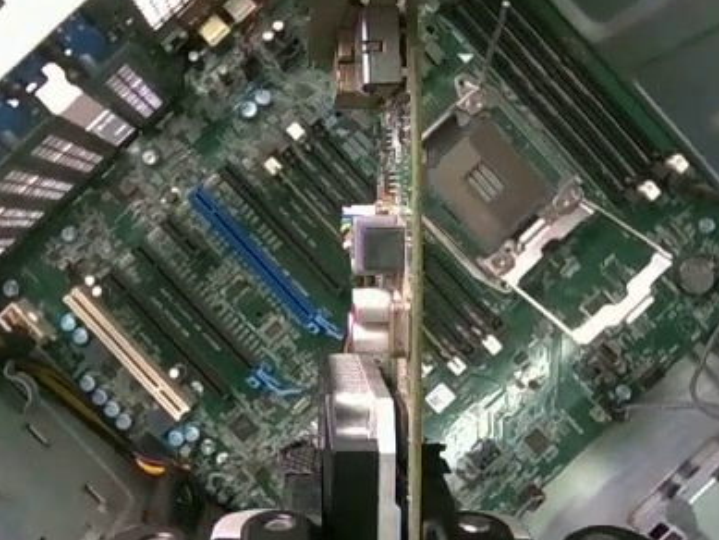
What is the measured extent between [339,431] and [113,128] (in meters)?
0.259

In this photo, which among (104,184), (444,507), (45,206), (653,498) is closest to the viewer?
(444,507)

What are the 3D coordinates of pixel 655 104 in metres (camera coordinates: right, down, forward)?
(0.156, -0.088, 0.390)

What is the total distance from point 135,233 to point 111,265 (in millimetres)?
21

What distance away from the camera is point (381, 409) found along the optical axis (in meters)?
0.129

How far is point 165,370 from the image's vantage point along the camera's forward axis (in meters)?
0.379

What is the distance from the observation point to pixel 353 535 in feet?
0.397

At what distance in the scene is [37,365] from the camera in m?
0.351

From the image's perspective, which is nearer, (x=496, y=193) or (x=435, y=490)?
(x=435, y=490)

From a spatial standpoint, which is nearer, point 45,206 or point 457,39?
point 45,206

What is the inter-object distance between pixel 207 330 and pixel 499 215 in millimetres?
165

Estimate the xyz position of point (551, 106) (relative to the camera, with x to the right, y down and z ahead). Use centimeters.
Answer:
(10.2, -8.8, 39.3)

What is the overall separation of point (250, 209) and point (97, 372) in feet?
0.386

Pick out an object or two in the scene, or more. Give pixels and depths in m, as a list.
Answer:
- gpu (400, 355): 0.137 m
- green motherboard (174, 263): 0.379 m

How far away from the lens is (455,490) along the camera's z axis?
0.397 m

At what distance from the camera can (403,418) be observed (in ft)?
0.429

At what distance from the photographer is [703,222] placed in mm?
402

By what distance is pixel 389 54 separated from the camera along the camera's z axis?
0.129m
